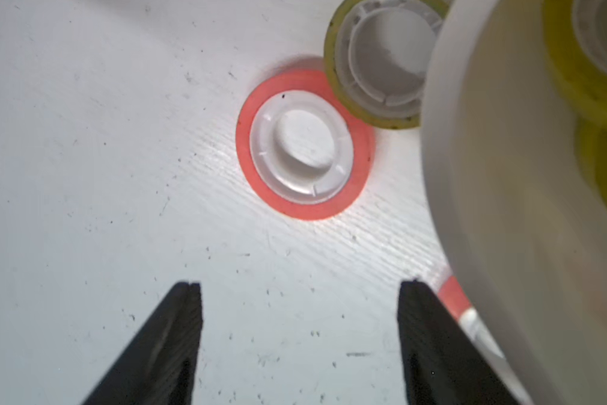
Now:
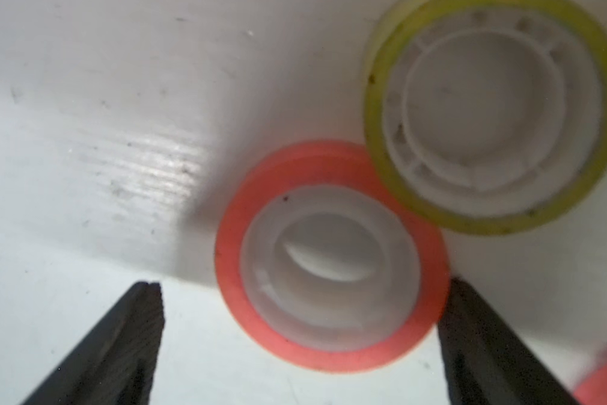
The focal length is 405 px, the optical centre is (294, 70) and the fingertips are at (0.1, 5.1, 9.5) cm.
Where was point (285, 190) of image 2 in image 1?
[282, 91]
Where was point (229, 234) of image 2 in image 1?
[246, 113]
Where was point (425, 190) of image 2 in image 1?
[354, 97]
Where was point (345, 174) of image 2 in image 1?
[317, 86]
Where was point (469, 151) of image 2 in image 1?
[388, 86]
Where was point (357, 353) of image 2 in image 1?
[308, 207]
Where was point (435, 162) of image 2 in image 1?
[366, 86]
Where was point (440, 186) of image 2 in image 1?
[365, 97]
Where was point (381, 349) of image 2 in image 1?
[323, 207]
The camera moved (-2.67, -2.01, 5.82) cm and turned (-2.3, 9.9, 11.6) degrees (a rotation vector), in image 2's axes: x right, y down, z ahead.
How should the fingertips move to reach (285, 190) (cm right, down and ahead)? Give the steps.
Match in image 1: (282, 91)
Lens distortion: small
Corrected for the turn = (282, 91) rotated by (2.3, -9.9, -11.6) degrees = (214, 84)
Parallax in y = 84 − 190 = -106 px
Pixels from centre = 84 − 70 = 14 px
Depth = (focal length × move down − pixels from centre × move ahead) / parallax = (405 × (-2.01) − 14 × 5.82) / (-106) = (-814.05 − 81.48) / (-106) = -895.53 / (-106) = 8.4 cm
Right of the camera ≈ -0.2 cm
Down from the camera ≈ 2.3 cm
Offset = (right, down, depth) − fingertips = (-0.2, 2.3, 8.4) − (0.1, 5.1, 9.5) = (-0.3, -2.8, -1.1) cm
Would the fingertips close on that exact spot? no
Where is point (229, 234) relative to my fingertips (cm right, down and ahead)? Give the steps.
Match in image 1: (246, 113)
Lens distortion: small
Corrected for the turn = (246, 113) rotated by (2.3, -9.9, -11.6) degrees = (182, 114)
Parallax in y = 114 − 234 = -120 px
Pixels from centre = 114 − 70 = 44 px
Depth = (focal length × move down − pixels from centre × move ahead) / parallax = (405 × (-2.01) − 44 × 5.82) / (-120) = (-814.05 − 256.08) / (-120) = -1070.13 / (-120) = 8.9 cm
Right of the camera ≈ -1.4 cm
Down from the camera ≈ 3.4 cm
Offset = (right, down, depth) − fingertips = (-1.4, 3.4, 8.9) − (0.1, 5.1, 9.5) = (-1.5, -1.7, -0.6) cm
Would the fingertips close on that exact spot? maybe
